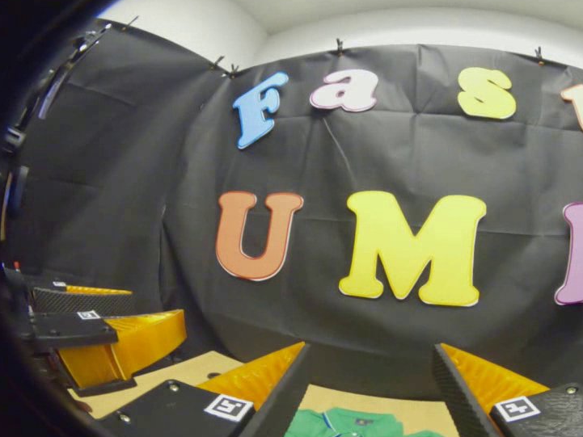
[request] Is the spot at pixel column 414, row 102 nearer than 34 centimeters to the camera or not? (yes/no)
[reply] No.
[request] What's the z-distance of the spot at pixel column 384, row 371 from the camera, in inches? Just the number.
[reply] 21.0
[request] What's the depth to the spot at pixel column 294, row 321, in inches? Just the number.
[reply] 26.4
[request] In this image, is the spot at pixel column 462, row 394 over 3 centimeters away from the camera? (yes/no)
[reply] Yes.
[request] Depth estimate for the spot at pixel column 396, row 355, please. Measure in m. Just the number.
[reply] 0.525
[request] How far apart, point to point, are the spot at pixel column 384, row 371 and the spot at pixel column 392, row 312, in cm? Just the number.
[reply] 19.5
